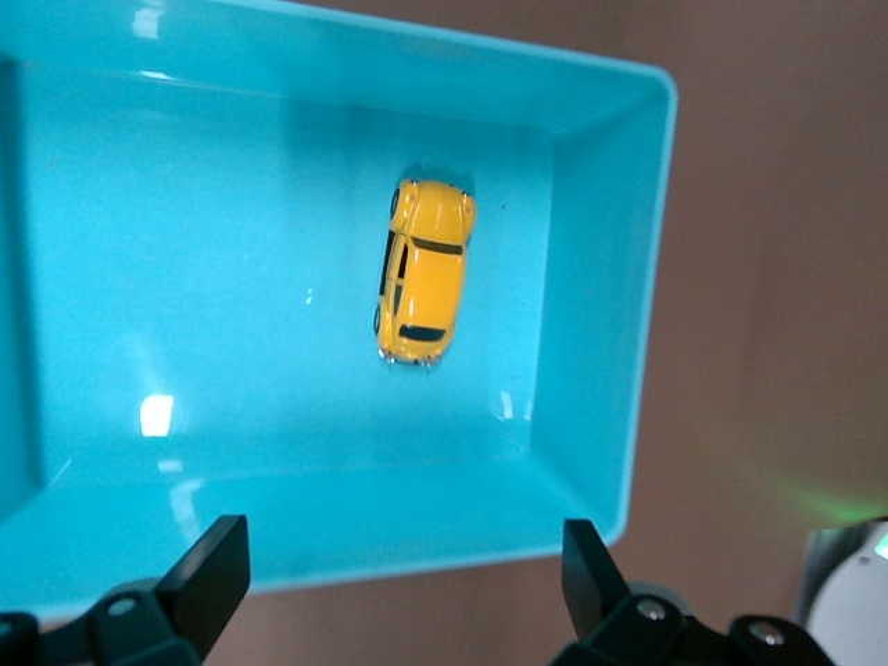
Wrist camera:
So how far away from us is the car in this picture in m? 0.300 metres
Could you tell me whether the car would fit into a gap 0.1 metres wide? yes
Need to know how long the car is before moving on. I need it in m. 0.106 metres
